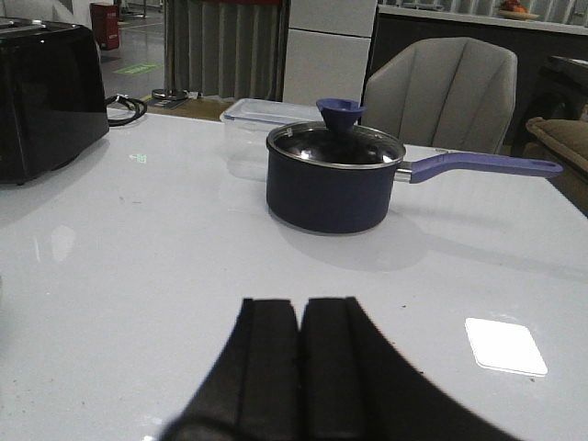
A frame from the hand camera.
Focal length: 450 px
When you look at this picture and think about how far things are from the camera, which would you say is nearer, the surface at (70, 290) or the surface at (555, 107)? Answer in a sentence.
Of the surface at (70, 290) and the surface at (555, 107), the shallower in depth is the surface at (70, 290).

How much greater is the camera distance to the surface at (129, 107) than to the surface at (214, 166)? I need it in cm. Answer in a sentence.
The camera's distance to the surface at (129, 107) is greater than its distance to the surface at (214, 166) by 21.7 centimetres.

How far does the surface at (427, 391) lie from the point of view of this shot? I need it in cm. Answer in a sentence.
The surface at (427, 391) is at a depth of 8.0 centimetres.

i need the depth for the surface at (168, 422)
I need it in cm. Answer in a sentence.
From where the picture was taken, the surface at (168, 422) is about 29.4 centimetres away.

